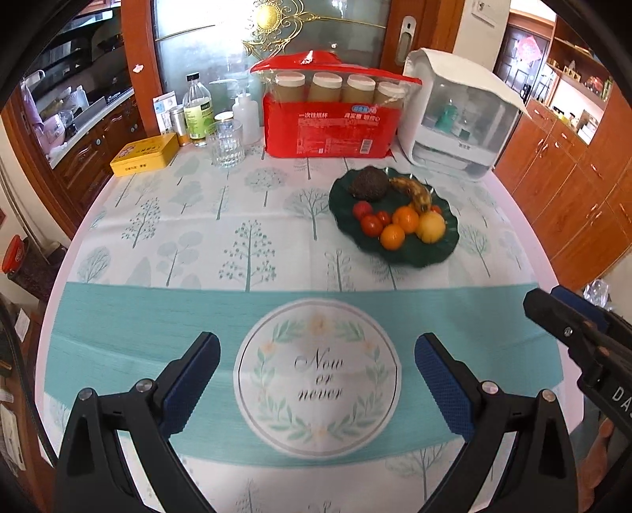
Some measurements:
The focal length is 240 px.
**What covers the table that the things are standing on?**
A white and teal tablecloth with a tree pattern

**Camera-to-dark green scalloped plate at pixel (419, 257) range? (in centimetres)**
Its depth is about 36.1 centimetres.

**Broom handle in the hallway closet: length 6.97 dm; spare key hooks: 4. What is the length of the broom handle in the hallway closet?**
The broom handle is 6.97 dm long.

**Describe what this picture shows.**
Two black gripper jaws reach over a table with a tree-patterned cloth, where a green plate of fruit, a red package of jars, a bottle and a yellow box sit in front of wooden-framed glass doors.

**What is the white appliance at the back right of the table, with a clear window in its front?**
A white countertop cabinet with a see-through door

